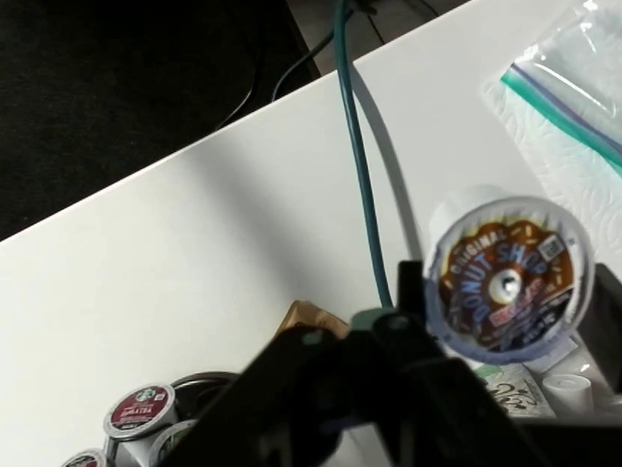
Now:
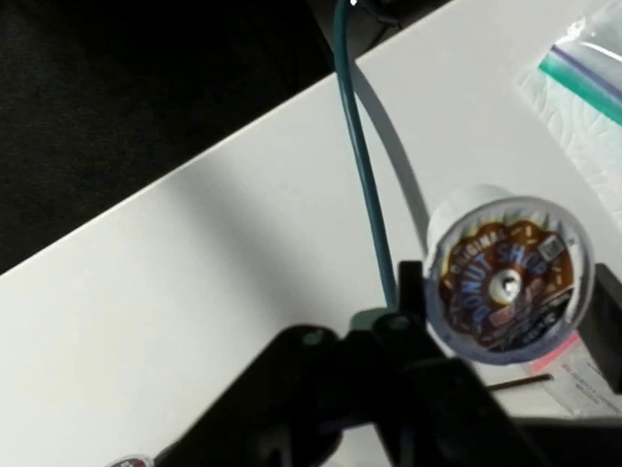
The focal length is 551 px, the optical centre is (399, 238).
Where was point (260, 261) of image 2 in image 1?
[262, 226]
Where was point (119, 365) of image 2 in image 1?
[132, 312]
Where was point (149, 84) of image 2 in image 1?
[112, 49]
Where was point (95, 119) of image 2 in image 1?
[55, 80]
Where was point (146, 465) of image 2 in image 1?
[166, 392]
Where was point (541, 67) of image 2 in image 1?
[503, 79]
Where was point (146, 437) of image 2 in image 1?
[155, 372]
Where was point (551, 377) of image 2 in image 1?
hidden
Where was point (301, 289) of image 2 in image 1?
[297, 250]
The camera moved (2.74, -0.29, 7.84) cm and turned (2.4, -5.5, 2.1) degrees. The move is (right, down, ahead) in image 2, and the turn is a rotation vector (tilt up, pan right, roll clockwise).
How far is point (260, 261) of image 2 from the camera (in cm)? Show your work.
In image 1: (262, 226)
Lens distortion: small
Without the rotation = (262, 226) rotated by (-2.4, 5.5, -2.1) degrees = (317, 253)
Shift in x = 317 - 260 = 57 px
Pixels from centre = 317 - 399 = -82 px
Depth = (focal length × move right - pixels from centre × move ahead) / shift = (551 × 2.74 - (-82) × 7.84) / 57 = (1509.74 - (-642.88)) / 57 = 2152.62 / 57 = 37.8 cm
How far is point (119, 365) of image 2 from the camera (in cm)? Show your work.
In image 1: (132, 312)
Lens distortion: small
Without the rotation = (132, 312) rotated by (-2.4, 5.5, -2.1) degrees = (196, 341)
Shift in x = 196 - 119 = 77 px
Pixels from centre = 196 - 399 = -203 px
Depth = (focal length × move right - pixels from centre × move ahead) / shift = (551 × 2.74 - (-203) × 7.84) / 77 = (1509.74 - (-1591.52)) / 77 = 3101.26 / 77 = 40.3 cm
